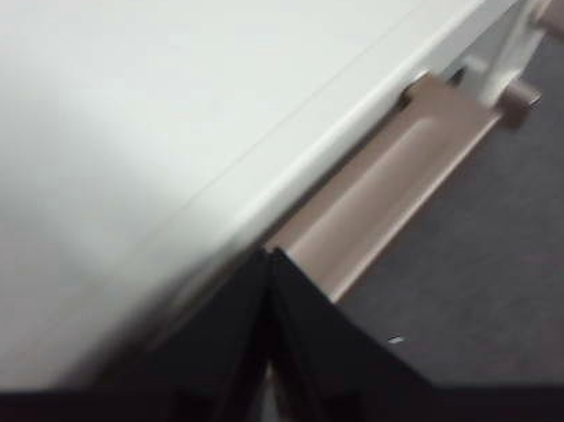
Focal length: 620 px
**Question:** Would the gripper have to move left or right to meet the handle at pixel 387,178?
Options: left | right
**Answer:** right

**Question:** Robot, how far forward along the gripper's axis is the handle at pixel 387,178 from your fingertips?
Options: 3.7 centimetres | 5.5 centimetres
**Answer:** 5.5 centimetres

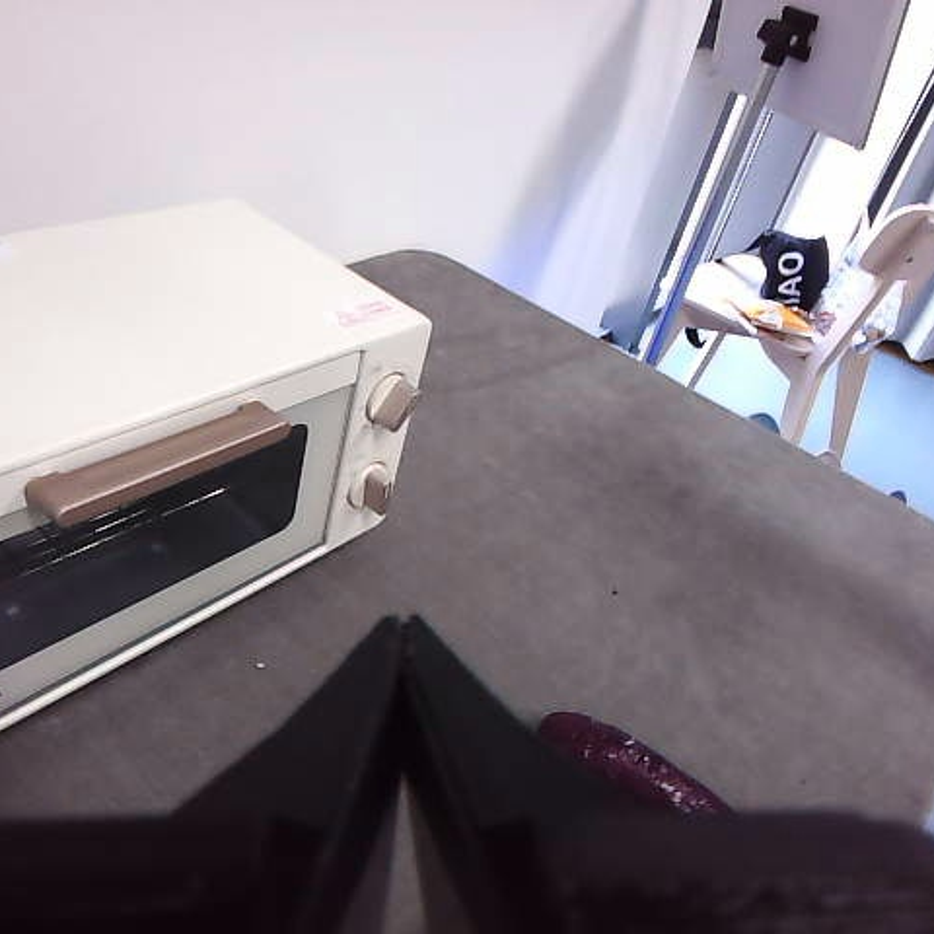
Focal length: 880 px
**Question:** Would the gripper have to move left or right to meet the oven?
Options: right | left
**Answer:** left

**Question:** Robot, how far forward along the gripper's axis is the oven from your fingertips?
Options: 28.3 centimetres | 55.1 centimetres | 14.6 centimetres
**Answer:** 28.3 centimetres

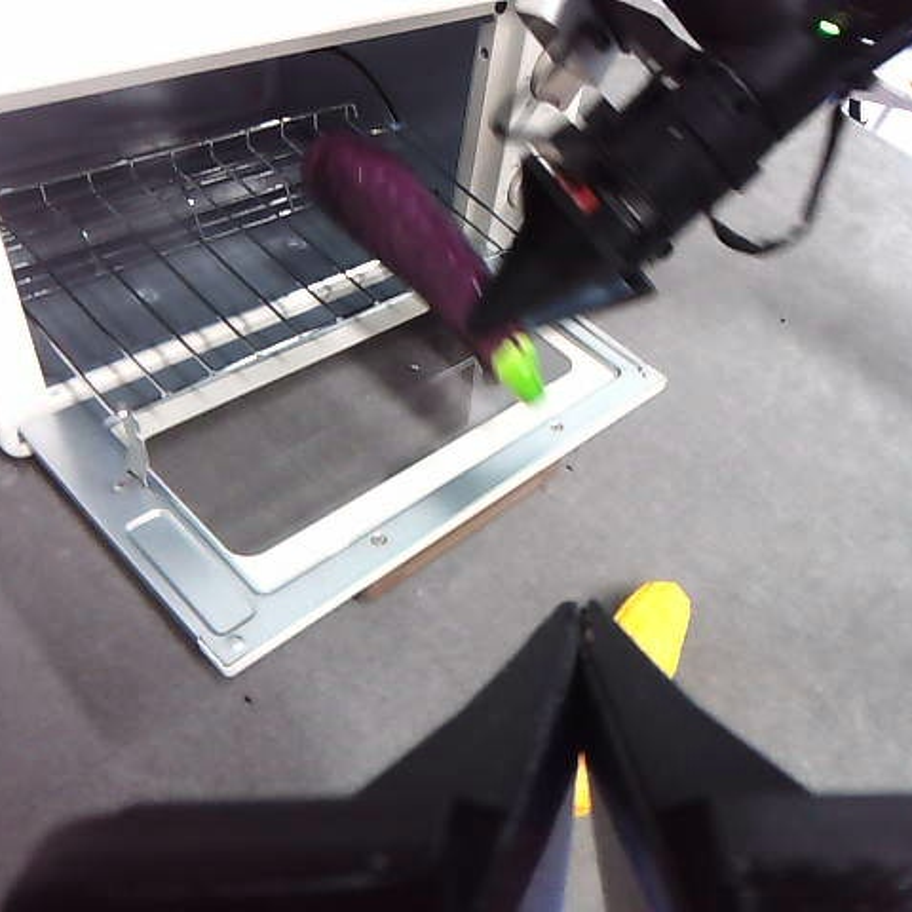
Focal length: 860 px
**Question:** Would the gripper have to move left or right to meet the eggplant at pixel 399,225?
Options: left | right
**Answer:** left

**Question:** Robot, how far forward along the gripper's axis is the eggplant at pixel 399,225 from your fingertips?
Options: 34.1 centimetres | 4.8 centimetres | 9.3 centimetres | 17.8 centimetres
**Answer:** 34.1 centimetres

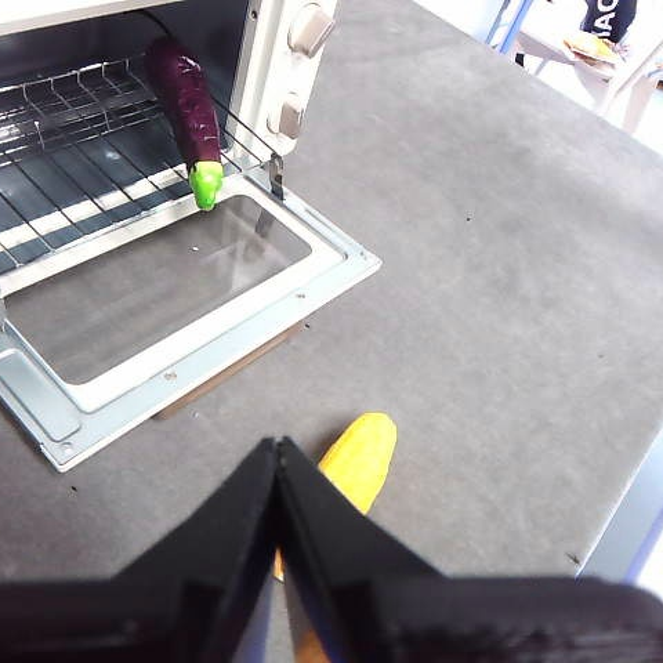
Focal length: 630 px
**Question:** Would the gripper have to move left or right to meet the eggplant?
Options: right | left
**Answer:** left

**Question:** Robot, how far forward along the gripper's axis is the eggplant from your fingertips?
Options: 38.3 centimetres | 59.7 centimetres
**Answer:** 38.3 centimetres

